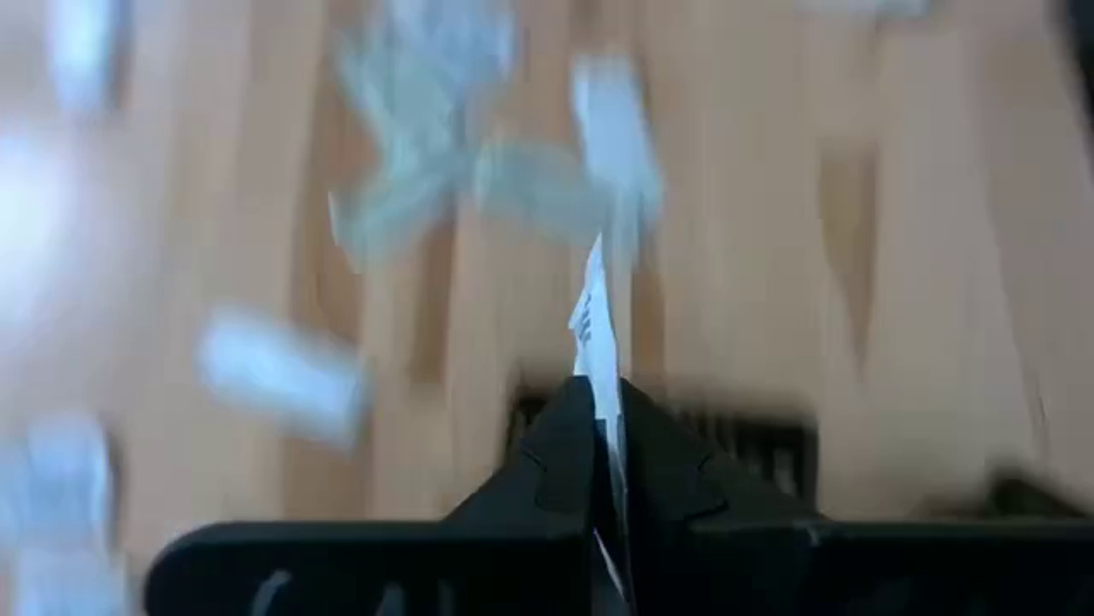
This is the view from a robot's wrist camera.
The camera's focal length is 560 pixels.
- Let's figure out how wide the thin white packet at pixel (279, 370) is.
- 4.2 centimeters
